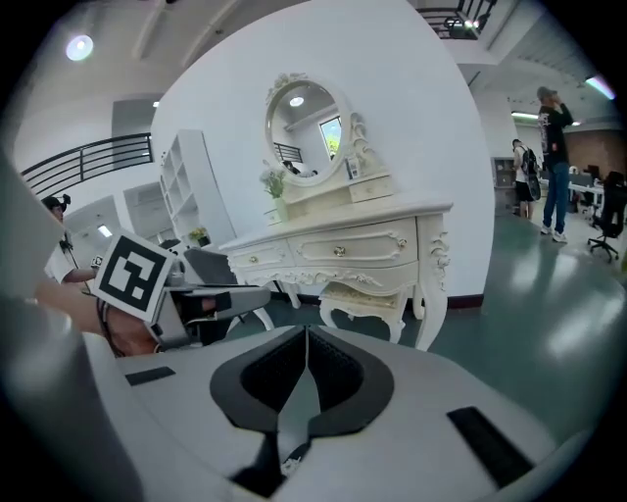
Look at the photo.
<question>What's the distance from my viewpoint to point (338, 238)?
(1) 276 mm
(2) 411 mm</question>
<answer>(2) 411 mm</answer>
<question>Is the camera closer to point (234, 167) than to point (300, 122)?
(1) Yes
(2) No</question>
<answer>(2) No</answer>
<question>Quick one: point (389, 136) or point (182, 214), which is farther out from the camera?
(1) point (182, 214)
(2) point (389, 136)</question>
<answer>(1) point (182, 214)</answer>
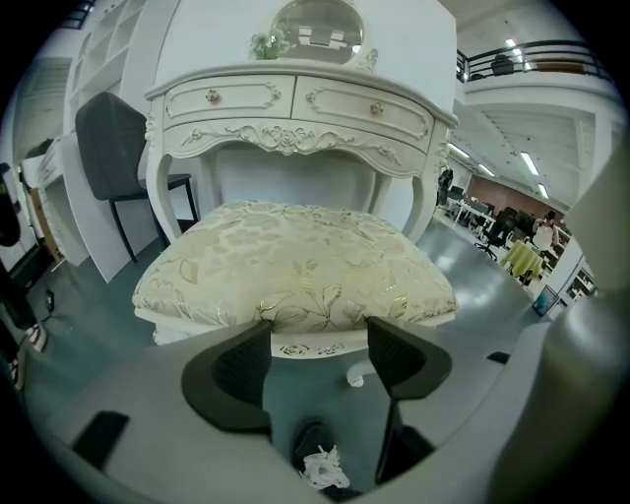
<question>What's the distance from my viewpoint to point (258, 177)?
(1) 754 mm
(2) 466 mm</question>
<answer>(1) 754 mm</answer>
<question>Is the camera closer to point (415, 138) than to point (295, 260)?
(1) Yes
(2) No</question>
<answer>(2) No</answer>
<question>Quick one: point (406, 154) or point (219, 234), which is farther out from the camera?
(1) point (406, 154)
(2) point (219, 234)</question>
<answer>(1) point (406, 154)</answer>
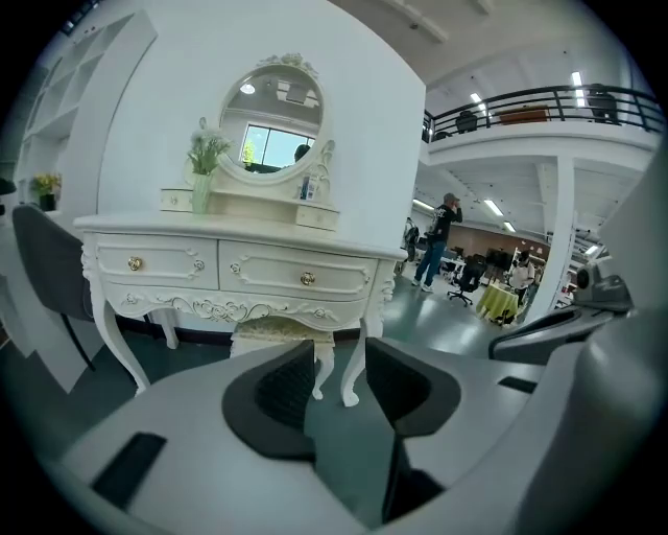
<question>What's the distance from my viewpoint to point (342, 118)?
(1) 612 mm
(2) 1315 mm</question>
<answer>(1) 612 mm</answer>
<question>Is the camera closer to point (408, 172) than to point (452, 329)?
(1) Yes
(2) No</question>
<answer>(1) Yes</answer>
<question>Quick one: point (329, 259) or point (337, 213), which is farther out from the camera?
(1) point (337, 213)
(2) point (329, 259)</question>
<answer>(1) point (337, 213)</answer>
